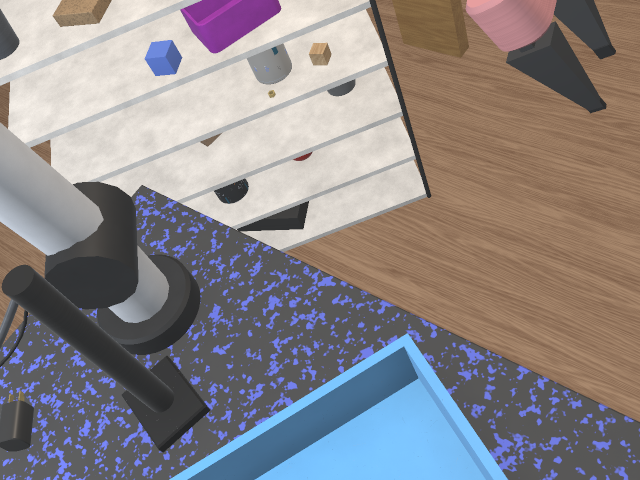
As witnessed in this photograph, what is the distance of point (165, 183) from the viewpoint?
1530 millimetres

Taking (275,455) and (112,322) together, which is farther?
(112,322)

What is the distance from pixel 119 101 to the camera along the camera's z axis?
4.209ft

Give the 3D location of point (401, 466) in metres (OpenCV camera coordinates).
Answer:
(0.075, 0.208, 0.679)

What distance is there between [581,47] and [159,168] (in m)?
1.04

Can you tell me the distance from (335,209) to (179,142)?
1.498 ft

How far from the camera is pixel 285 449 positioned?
27.54 inches

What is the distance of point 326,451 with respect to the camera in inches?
27.89

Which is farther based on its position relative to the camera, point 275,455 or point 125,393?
point 125,393

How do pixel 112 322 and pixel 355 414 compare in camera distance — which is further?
pixel 112 322

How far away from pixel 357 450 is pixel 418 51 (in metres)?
1.44

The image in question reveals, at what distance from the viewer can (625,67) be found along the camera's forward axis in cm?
170.9

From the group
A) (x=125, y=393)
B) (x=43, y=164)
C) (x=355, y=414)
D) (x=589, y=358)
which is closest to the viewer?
(x=43, y=164)

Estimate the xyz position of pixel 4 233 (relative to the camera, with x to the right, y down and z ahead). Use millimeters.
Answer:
(-861, -18, 2018)

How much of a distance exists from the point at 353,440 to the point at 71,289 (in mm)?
313

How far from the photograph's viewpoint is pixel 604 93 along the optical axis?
168.5 centimetres

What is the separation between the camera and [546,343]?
1.40m

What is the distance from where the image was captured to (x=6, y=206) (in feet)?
2.12

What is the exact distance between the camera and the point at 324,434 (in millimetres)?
714

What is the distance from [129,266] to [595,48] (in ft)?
1.64

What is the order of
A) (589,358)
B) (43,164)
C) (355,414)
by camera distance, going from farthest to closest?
1. (589,358)
2. (355,414)
3. (43,164)

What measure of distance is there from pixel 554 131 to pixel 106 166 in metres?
0.97

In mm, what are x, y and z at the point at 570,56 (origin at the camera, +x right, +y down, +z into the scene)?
(216, -158, 637)
